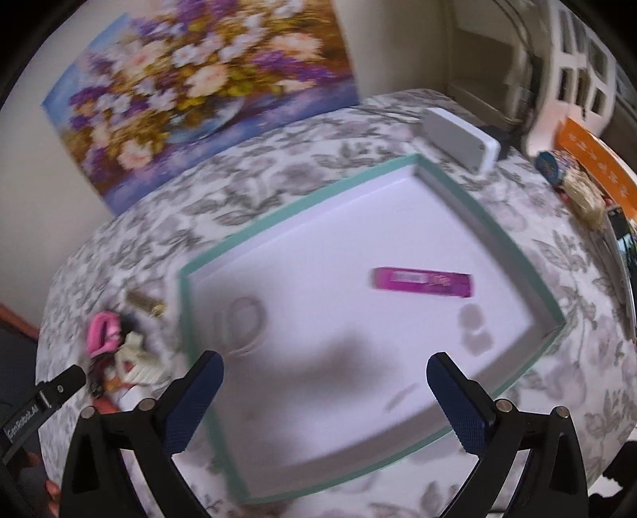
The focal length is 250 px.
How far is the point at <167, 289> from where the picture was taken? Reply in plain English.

Along the camera's viewing axis, the point at <167, 289> is 25.7cm out.

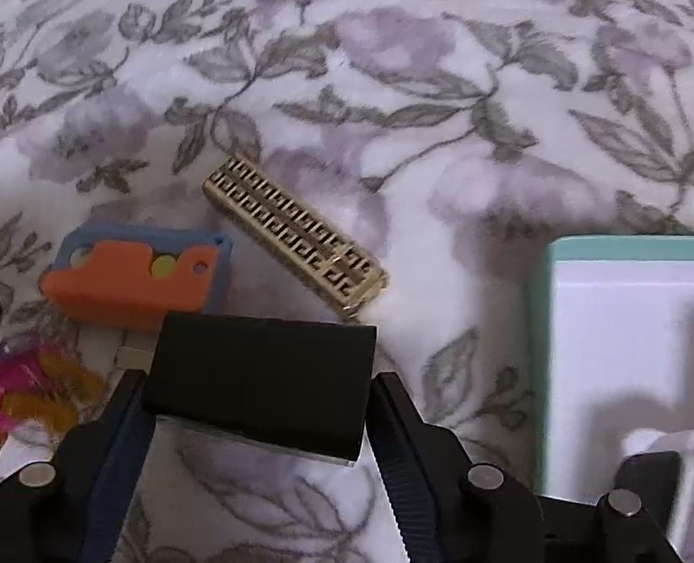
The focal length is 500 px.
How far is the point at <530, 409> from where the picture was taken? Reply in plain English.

Along the camera's viewing axis, the point at <530, 409> is 15.8cm out.

